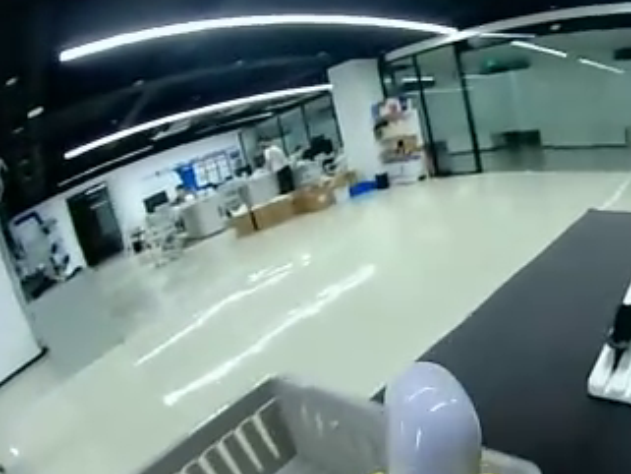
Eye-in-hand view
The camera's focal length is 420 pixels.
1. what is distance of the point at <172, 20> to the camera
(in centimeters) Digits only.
339.8
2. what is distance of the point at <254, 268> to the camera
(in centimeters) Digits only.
412.9
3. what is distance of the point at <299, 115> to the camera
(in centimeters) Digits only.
681.8
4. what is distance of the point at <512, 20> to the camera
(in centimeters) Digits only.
445.3
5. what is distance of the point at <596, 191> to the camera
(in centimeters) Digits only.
326.5
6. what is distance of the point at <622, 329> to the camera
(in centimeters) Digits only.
30.9
